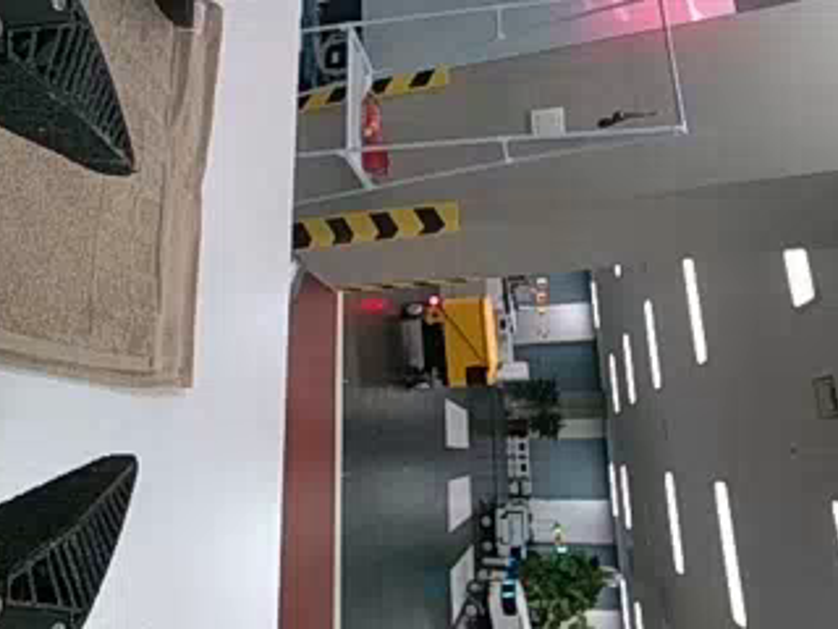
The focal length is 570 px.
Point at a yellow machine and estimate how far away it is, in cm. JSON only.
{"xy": [449, 326], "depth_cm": 466.6}
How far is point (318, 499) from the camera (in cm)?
279.8
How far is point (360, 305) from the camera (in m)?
3.73
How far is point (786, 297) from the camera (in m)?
3.74
